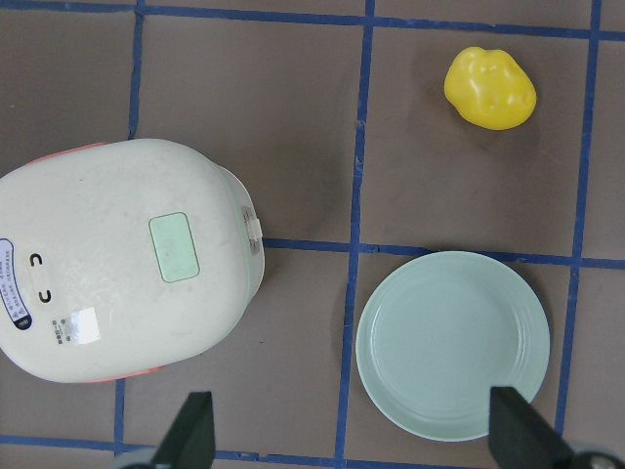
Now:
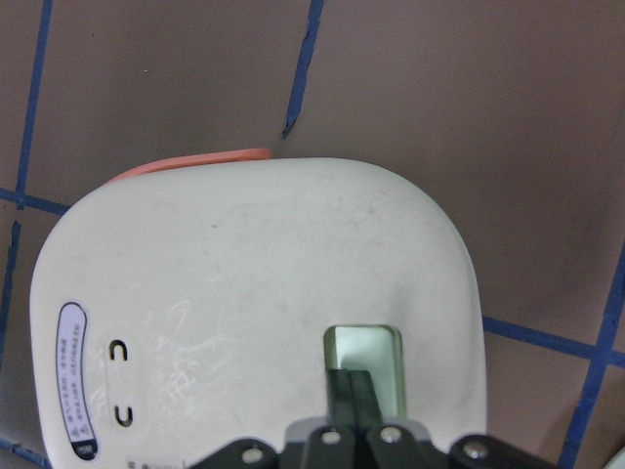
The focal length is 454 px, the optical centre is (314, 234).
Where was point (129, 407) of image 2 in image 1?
[47, 290]
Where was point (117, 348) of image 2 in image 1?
[35, 258]
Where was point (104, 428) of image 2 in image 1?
[33, 306]
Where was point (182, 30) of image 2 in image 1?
[38, 74]
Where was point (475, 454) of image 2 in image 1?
on the gripper
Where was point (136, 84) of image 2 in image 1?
[6, 118]
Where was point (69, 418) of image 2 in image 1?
[10, 307]
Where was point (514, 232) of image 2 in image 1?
[290, 181]
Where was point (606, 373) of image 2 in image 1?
[359, 258]
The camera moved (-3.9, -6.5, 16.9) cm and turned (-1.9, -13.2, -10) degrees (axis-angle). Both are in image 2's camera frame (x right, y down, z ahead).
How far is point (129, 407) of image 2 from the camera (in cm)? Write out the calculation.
Match in image 1: (47, 290)
Lens distortion: small
Without the rotation = (47, 290) rotated by (1.9, 13.2, 10) degrees = (169, 236)
Parallax in y = 236 − 407 = -171 px
Pixels from centre = 236 − 234 = 2 px
Depth = (focal length × move down − pixels from centre × move ahead) ÷ parallax = (454 × (-6.5) − 2 × 16.9) ÷ (-171) = (-2951 − 33.8) ÷ (-171) = -2984.8 ÷ (-171) = 17.5 cm
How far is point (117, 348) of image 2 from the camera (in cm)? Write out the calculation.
Match in image 1: (35, 258)
Lens distortion: small
Without the rotation = (35, 258) rotated by (1.9, 13.2, 10) degrees = (164, 206)
Parallax in y = 206 − 348 = -142 px
Pixels from centre = 206 − 234 = -28 px
Depth = (focal length × move down − pixels from centre × move ahead) ÷ parallax = (454 × (-6.5) − (-28) × 16.9) ÷ (-142) = (-2951 − (-473.2)) ÷ (-142) = -2477.8 ÷ (-142) = 17.4 cm
